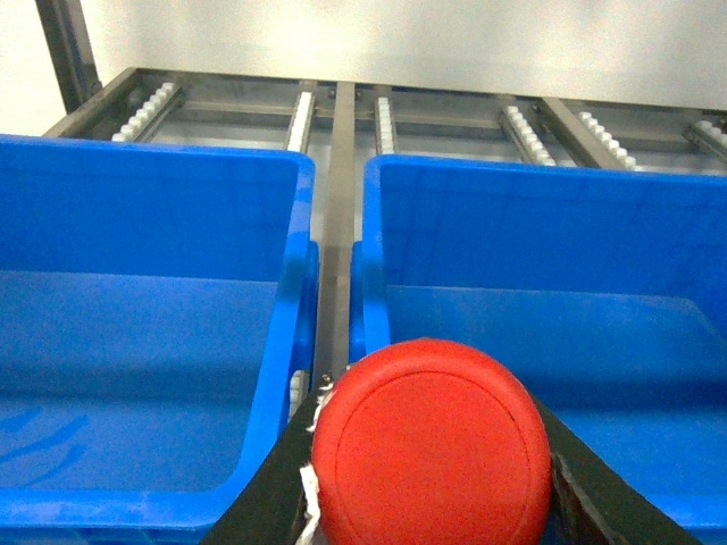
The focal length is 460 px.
Query: depth of the red button @ (432, 444)
Answer in mm.
Result: 68 millimeters.
Query: How far does the camera sit from the spot at pixel (686, 143), in mm?
Result: 1057 millimeters.
Query: distance the red button @ (432, 444) and the spot at pixel (500, 326)
Answer in mm.
Result: 451 millimeters.
Query: Need the closer of the spot at pixel (329, 122) and the spot at pixel (459, 421) to the camera.
Result: The spot at pixel (459, 421).
Query: I want to know how far the spot at pixel (500, 326) is from the camera. Answer in mm.
Result: 501 millimeters.
